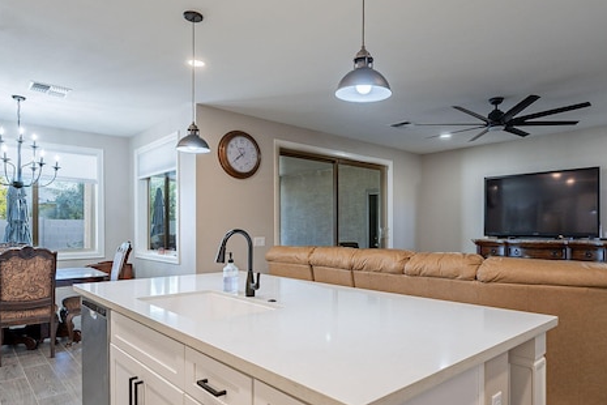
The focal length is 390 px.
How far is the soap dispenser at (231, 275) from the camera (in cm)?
216.8
